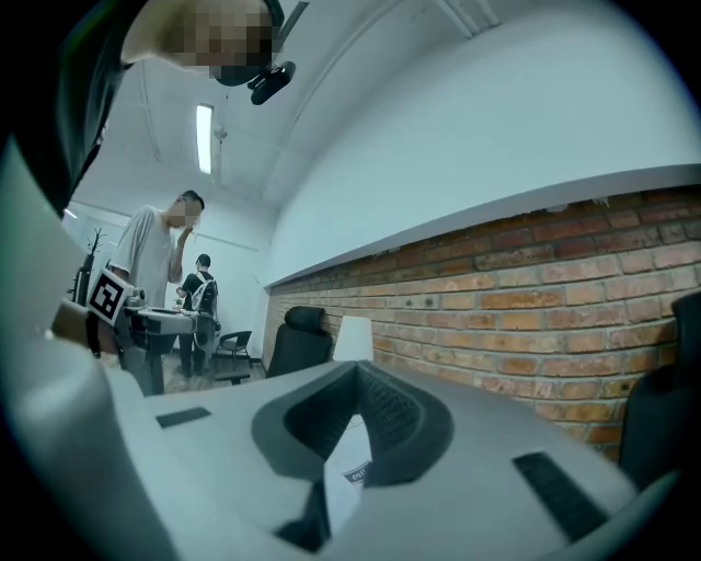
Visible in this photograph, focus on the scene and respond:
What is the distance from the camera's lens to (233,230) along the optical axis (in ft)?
9.288

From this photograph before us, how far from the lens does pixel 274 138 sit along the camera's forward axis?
70.18 inches

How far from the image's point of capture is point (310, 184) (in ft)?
5.797

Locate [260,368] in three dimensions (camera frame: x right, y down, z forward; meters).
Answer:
(-1.726, 1.624, 2.464)

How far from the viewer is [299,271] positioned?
1.328 metres

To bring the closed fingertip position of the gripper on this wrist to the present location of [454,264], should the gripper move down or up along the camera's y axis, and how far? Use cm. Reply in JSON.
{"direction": "up", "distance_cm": 9.6}

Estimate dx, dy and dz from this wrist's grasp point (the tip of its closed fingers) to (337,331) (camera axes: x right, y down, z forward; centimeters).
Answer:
(-10.9, 27.1, 84.7)

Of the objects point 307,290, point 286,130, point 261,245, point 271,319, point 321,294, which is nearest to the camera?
point 321,294

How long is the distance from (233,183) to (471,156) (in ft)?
13.053

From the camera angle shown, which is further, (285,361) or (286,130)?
(286,130)

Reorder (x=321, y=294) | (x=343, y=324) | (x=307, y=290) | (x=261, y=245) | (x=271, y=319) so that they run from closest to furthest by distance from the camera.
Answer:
1. (x=343, y=324)
2. (x=321, y=294)
3. (x=307, y=290)
4. (x=271, y=319)
5. (x=261, y=245)

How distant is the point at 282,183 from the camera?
262.2 cm

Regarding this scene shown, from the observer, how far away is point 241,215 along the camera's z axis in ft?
9.665

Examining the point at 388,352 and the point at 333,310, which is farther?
the point at 333,310

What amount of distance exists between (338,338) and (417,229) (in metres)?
0.498

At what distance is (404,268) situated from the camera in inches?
26.75

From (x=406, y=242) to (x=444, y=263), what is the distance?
165 millimetres

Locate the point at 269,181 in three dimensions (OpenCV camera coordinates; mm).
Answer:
(-1596, -1755, 2561)

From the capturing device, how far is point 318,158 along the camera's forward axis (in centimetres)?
187.4

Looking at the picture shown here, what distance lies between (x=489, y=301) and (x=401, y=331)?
0.334m

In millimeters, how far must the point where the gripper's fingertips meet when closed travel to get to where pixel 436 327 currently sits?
509

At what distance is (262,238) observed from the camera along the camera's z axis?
10.517ft

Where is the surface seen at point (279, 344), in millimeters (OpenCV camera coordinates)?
(-595, 517, 1146)

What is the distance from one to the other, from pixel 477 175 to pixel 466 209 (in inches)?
4.30

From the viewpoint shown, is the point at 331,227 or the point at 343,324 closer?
the point at 343,324

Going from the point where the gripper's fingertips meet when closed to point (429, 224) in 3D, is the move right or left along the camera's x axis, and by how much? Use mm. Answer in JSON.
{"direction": "right", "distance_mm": 234}

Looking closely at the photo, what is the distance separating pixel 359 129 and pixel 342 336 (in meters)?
1.488
